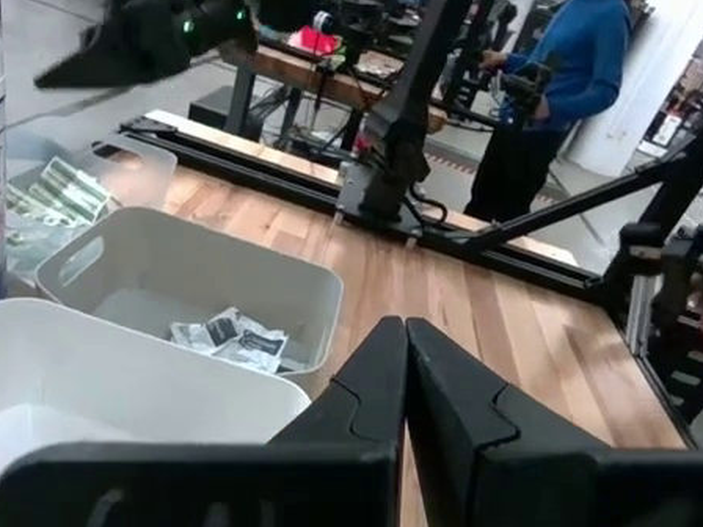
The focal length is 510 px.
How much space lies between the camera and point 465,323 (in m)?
0.583

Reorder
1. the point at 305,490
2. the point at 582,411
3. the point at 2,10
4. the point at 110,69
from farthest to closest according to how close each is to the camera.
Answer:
the point at 2,10
the point at 582,411
the point at 110,69
the point at 305,490

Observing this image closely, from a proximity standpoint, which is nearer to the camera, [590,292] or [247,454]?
[247,454]

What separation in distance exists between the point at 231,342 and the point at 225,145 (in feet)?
1.447

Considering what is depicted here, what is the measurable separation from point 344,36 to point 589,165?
11.109 ft

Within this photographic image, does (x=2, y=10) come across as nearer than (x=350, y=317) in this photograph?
No

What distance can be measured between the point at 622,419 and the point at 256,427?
39.9 centimetres

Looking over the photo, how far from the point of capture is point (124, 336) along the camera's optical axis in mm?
301

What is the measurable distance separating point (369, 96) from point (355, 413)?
169.7 cm

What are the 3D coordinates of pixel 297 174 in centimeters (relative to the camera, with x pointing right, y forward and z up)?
(-8.0, 75.4, 13.1)

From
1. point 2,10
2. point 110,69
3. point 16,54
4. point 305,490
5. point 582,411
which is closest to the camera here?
point 305,490

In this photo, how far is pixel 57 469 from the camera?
34 millimetres

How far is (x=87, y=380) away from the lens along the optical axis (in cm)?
31.6

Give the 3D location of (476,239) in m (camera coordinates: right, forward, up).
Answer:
(0.178, 0.721, 0.035)

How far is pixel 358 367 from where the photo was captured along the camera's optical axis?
0.080m

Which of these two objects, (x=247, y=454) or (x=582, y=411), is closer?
(x=247, y=454)

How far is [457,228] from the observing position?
759 millimetres

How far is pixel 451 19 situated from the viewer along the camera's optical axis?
0.595 metres

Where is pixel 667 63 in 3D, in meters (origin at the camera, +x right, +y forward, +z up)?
(2.507, 3.929, 1.588)

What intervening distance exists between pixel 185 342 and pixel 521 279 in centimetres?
50.2

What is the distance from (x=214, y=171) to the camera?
0.705 meters

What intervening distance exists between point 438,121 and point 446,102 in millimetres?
270

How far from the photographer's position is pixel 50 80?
1.387 ft
